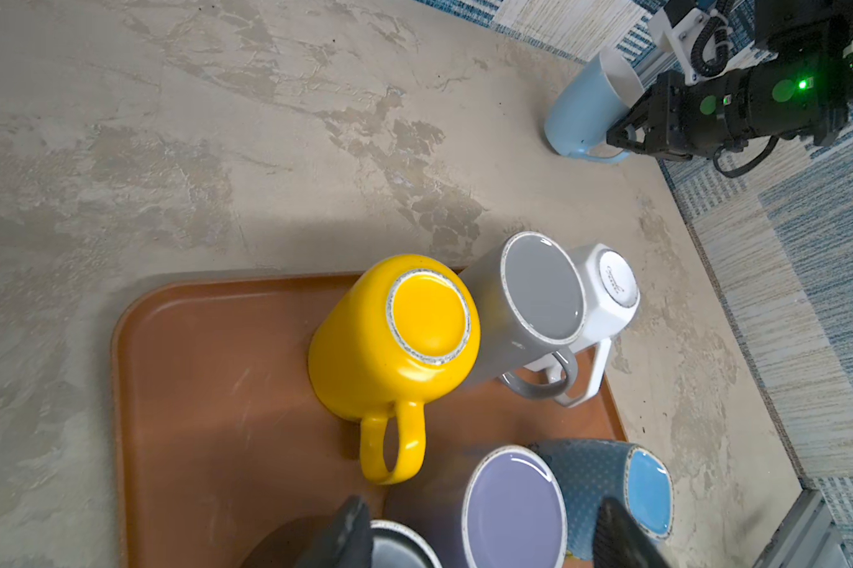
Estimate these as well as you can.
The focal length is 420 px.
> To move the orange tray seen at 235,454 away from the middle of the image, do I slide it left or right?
left
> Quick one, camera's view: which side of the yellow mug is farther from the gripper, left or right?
left
